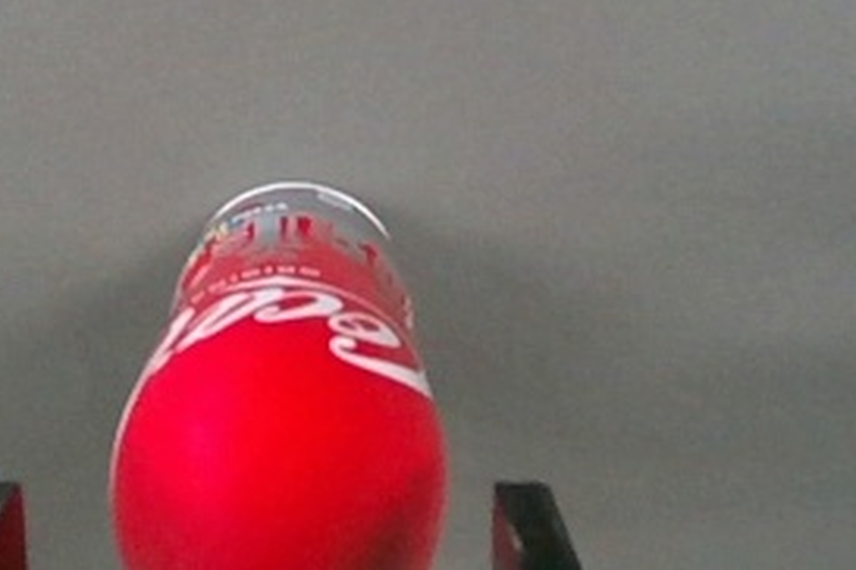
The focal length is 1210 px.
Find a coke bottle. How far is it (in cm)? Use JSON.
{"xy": [277, 543], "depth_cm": 14.3}
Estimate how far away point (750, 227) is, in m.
0.293
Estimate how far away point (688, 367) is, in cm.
29.7
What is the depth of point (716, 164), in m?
0.291
